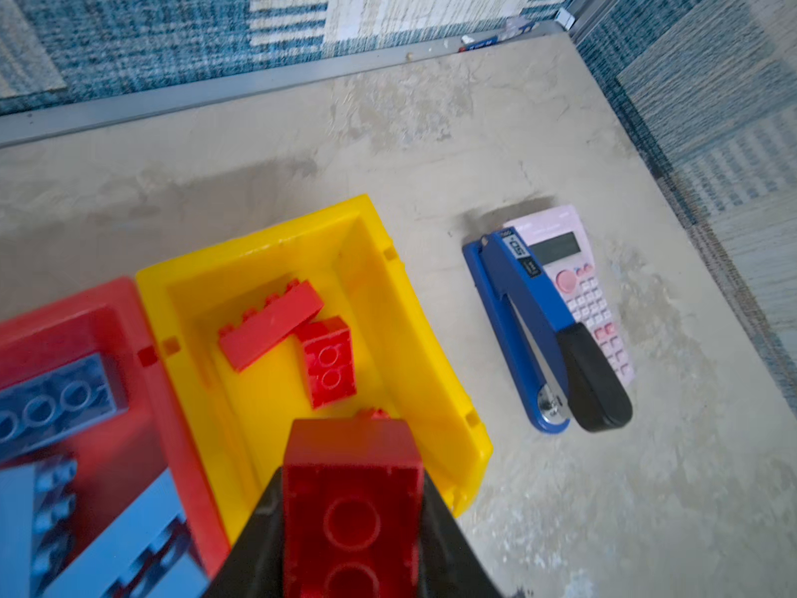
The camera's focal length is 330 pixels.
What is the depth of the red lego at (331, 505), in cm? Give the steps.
Real span ~ 3.1 cm
Edges: (281, 505), (421, 505)
Apparent span = 421 - 281 = 140 px
Depth = focal length * real span / apparent span = 330 * 3.1 / 140 = 7.3 cm
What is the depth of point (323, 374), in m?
0.21
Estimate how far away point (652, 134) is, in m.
0.42
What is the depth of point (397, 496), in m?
0.07
